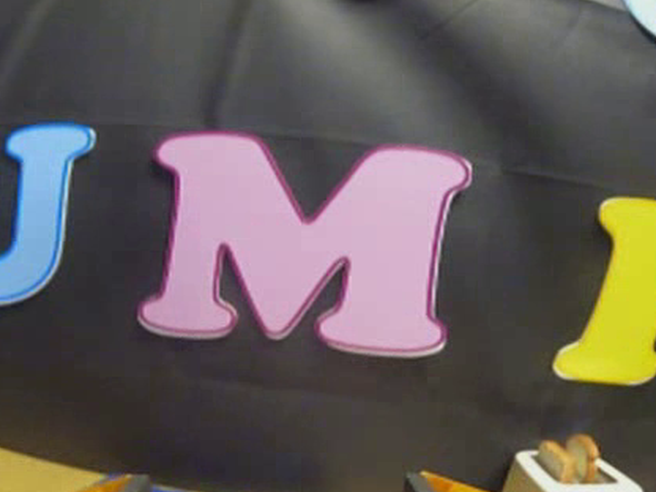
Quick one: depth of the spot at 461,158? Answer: about 69.6 cm
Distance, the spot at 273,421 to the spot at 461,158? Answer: about 49.7 cm
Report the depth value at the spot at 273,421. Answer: about 70.0 cm
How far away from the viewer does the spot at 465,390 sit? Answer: about 69.8 cm
